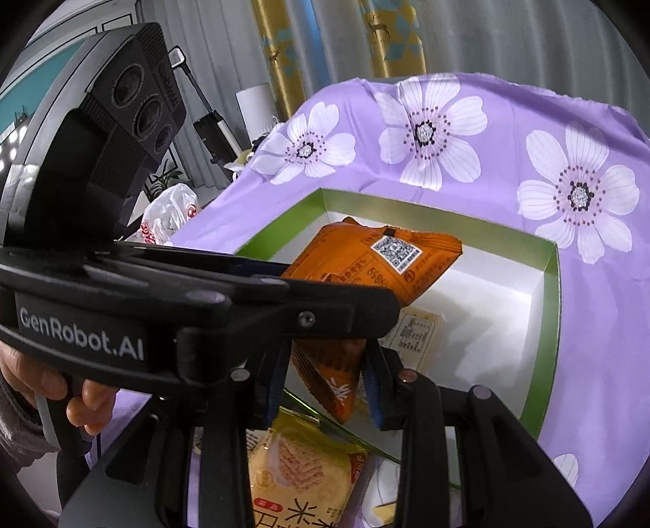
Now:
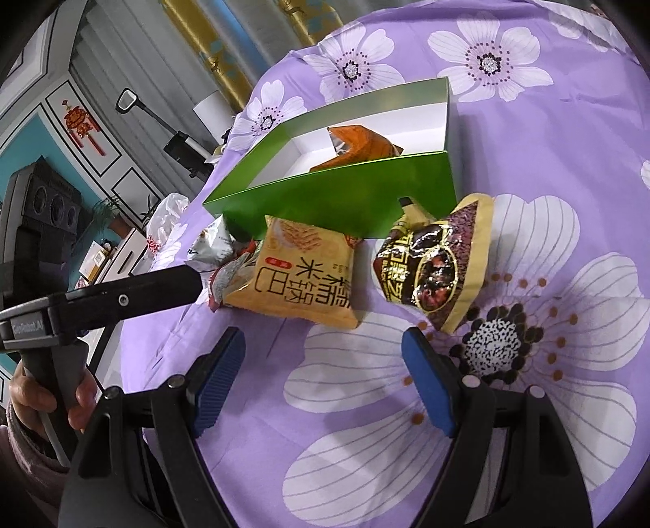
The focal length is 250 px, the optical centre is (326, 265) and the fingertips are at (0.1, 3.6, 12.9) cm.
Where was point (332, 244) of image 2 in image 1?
[333, 482]
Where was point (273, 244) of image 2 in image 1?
[265, 480]
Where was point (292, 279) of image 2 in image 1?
[280, 524]
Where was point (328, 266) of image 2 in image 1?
[322, 509]
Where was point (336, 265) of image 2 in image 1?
[331, 509]
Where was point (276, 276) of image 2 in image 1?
[263, 519]
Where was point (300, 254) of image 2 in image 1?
[294, 494]
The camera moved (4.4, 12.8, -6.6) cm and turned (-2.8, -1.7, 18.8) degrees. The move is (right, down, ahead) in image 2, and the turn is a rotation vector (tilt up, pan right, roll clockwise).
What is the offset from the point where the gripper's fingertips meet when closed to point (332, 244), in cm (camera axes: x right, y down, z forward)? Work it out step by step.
Match in image 1: (333, 482)
Lens distortion: too large to triangulate
Depth by eye ≈ 17.6 cm
Right of the camera = (x - centre x) × depth / focal length = (332 - 326) × 17.6 / 250 = 0.4 cm
Down from the camera = (y - centre y) × depth / focal length = (244 - 265) × 17.6 / 250 = -1.5 cm
From the fingertips = (right, down, depth) - fingertips = (0.4, -1.5, 17.6) - (0.1, 3.6, 12.9) = (0.3, -5.1, 4.7) cm
Between the fingers? no
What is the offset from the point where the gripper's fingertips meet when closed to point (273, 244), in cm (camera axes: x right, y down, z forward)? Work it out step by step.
Match in image 1: (265, 480)
Lens distortion: too large to triangulate
Depth by eye ≈ 16.6 cm
Right of the camera = (x - centre x) × depth / focal length = (273 - 326) × 16.6 / 250 = -3.5 cm
Down from the camera = (y - centre y) × depth / focal length = (244 - 265) × 16.6 / 250 = -1.4 cm
From the fingertips = (right, down, depth) - fingertips = (-3.5, -1.4, 16.6) - (0.1, 3.6, 12.9) = (-3.6, -5.0, 3.7) cm
Between the fingers? no
